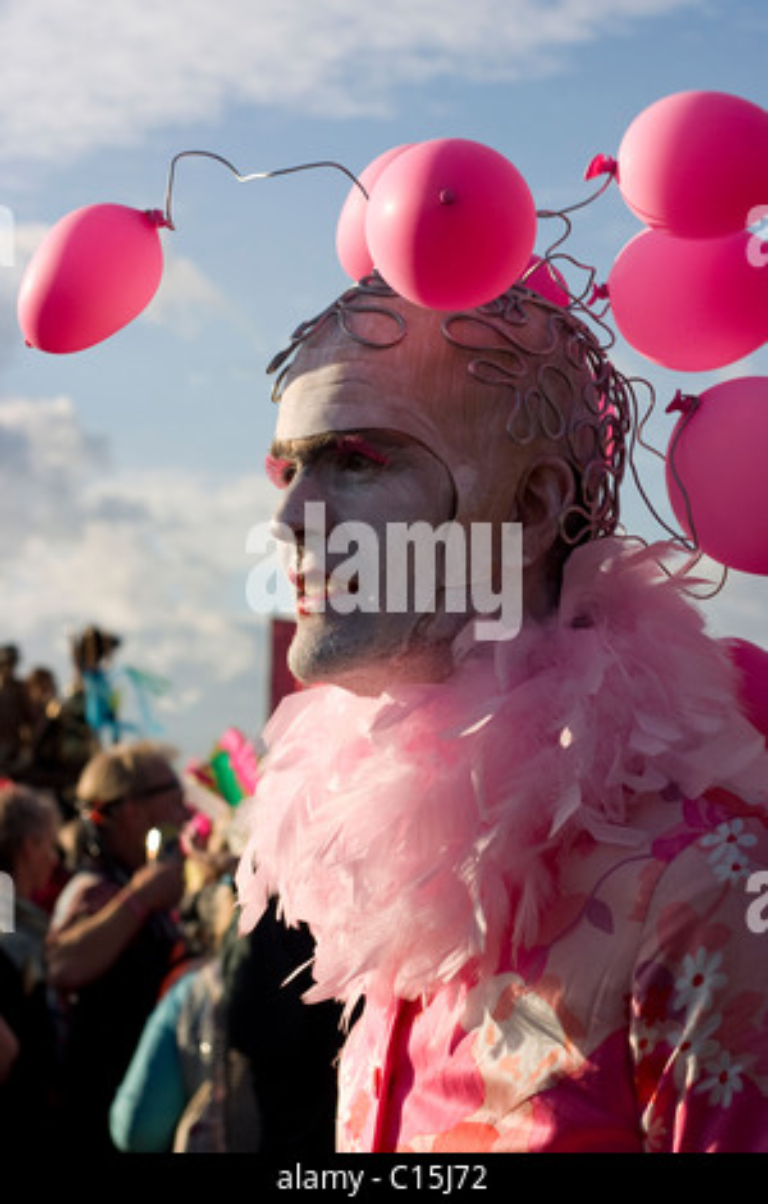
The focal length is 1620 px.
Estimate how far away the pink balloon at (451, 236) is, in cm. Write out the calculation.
Edge pixels: (364, 225), (537, 225)
Real size ≈ 20.5 cm
Size in pixels = 537 − 364 = 173 px
Depth = focal length × real size / size in pixels = 1620 × 20.5 / 173 = 192.0 cm
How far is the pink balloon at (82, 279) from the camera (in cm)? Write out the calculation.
Edge pixels: (89, 205), (88, 349)
Real size ≈ 19.6 cm
Size in pixels = √((89 − 88)² + (349 − 205)²) = 144 px
Depth = focal length × real size / size in pixels = 1620 × 19.6 / 144 = 220.5 cm
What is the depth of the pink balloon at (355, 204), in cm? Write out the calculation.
Edge pixels: (395, 147), (353, 282)
Real size ≈ 20.9 cm
Size in pixels = √((395 − 353)² + (282 − 147)²) = 141 px
Depth = focal length × real size / size in pixels = 1620 × 20.9 / 141 = 240.1 cm
